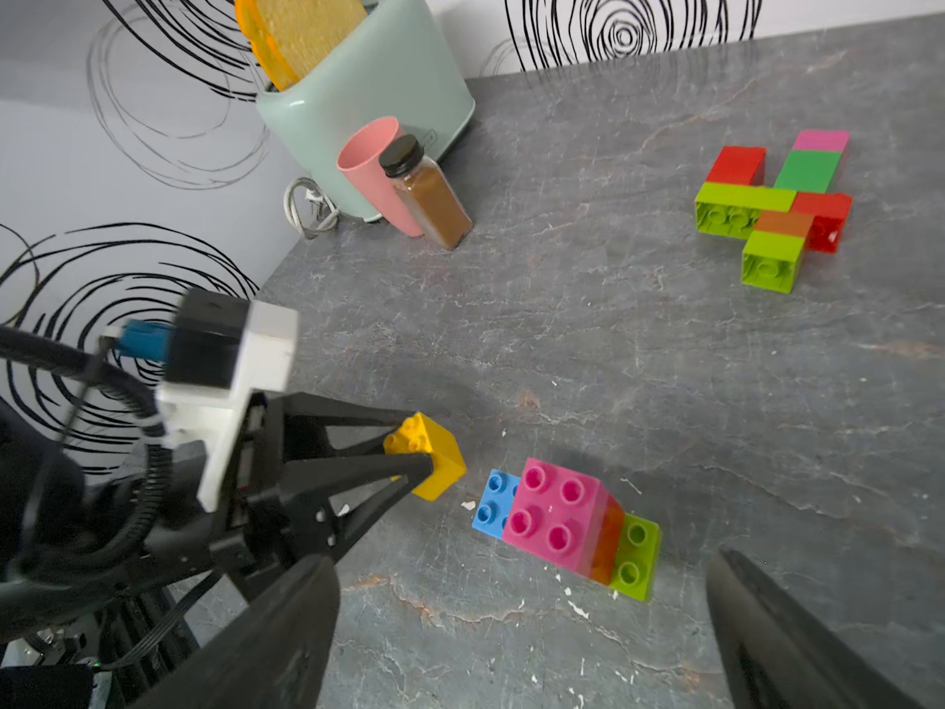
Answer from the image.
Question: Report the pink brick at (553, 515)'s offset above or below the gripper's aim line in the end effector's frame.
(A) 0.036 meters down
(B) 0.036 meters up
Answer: A

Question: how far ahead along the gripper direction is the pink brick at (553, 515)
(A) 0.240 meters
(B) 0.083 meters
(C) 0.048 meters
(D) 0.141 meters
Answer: C

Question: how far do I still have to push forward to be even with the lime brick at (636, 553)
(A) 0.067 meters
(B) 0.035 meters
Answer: A

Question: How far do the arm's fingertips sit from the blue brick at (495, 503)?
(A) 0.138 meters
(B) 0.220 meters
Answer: A

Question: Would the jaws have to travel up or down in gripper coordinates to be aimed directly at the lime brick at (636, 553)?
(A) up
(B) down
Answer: B

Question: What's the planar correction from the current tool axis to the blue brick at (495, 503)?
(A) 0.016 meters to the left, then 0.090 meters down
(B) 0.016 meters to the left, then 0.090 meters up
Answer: A

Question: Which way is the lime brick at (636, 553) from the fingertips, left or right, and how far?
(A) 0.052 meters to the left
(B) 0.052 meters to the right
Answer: B

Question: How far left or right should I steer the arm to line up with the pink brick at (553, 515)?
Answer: 0.011 meters to the right

